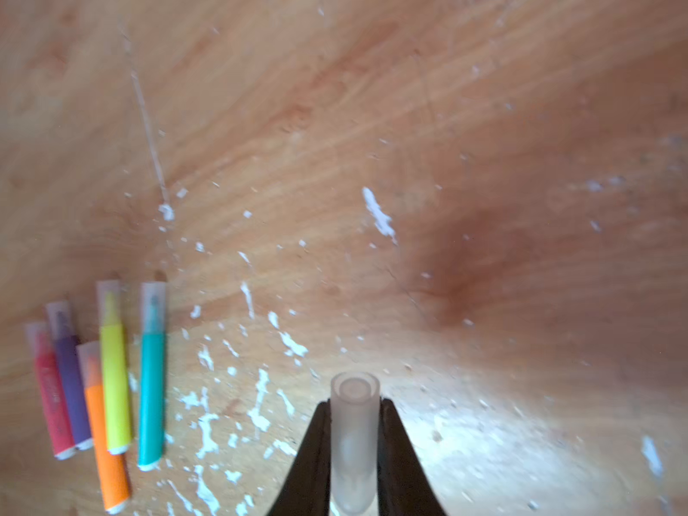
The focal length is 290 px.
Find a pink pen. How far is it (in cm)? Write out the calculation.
Pixel: (39, 341)
Opposite edges: (35, 322), (66, 458)
Span in pixels = sqrt((66 - 35)**2 + (458 - 322)**2) = 139 px
Actual span ~ 13.8 cm
Distance from the camera = focal length * actual span / span in pixels = 290 * 13.8 / 139 = 28.8 cm
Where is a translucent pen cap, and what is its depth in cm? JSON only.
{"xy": [154, 289], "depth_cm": 22.8}
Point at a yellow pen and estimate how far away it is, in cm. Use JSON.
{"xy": [108, 291], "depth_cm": 25.0}
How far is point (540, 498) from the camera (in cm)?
12.2
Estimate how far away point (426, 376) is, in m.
0.142
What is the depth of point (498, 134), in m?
0.129
